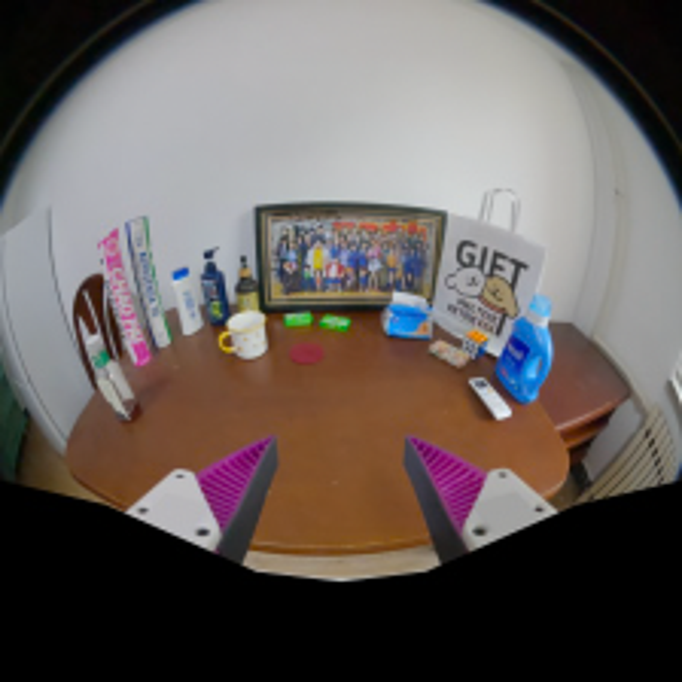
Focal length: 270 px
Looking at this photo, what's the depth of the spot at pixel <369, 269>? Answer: 0.813 m or so.
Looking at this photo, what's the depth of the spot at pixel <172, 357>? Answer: Depth: 0.620 m.
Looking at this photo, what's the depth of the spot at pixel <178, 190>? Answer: Looks like 0.658 m.
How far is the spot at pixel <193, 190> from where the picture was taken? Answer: Roughly 0.670 m.
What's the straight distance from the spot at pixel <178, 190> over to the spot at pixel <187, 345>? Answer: About 0.533 m.
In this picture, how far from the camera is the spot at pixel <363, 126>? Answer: Roughly 0.620 m from the viewpoint.
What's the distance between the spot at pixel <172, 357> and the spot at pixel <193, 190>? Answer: It's about 0.546 m.
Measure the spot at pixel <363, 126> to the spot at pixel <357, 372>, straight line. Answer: 0.737 m
